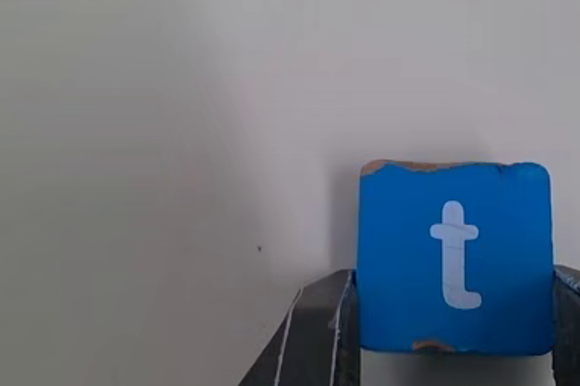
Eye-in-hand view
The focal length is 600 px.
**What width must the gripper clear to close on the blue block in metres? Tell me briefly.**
Best guess: 0.031 metres.

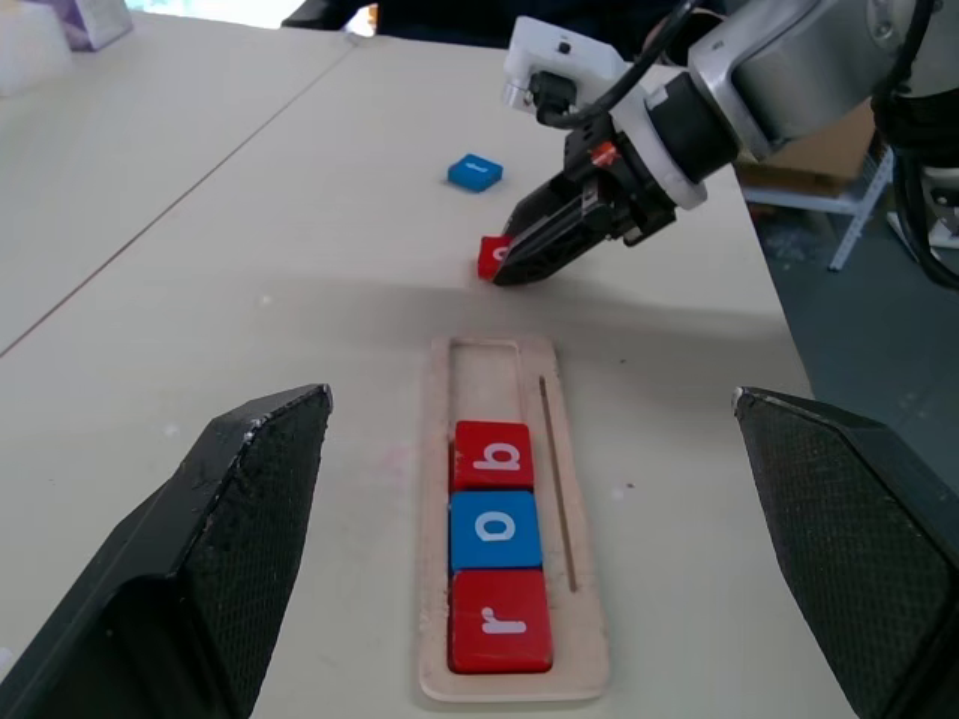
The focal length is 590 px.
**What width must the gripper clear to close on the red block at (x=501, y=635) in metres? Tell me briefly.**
Best guess: 0.030 metres.

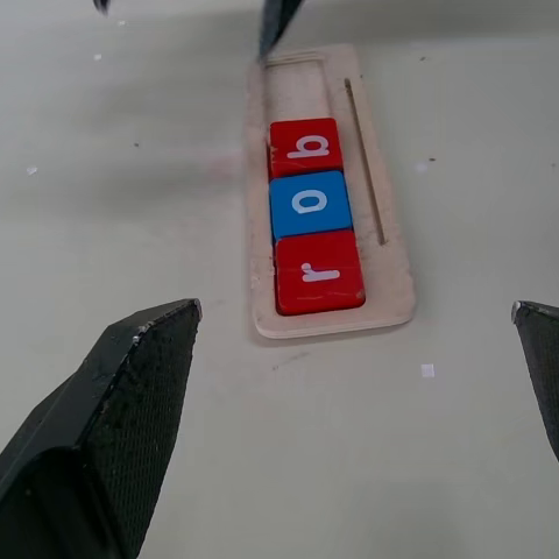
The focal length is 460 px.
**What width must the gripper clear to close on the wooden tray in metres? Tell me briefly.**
Best guess: 0.060 metres.

